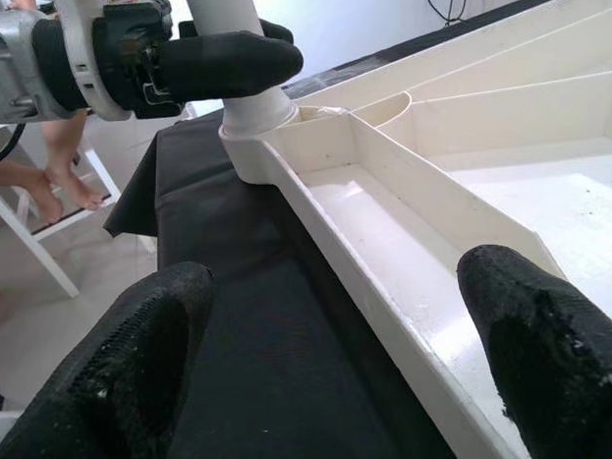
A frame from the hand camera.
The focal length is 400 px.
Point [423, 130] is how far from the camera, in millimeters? 257 millimeters
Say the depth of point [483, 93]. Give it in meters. 0.230 meters
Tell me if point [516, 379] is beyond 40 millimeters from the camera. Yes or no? Yes
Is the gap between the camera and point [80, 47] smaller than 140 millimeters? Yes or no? No
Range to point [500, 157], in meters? 0.242 meters
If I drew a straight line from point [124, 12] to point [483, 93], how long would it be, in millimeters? 206 millimeters
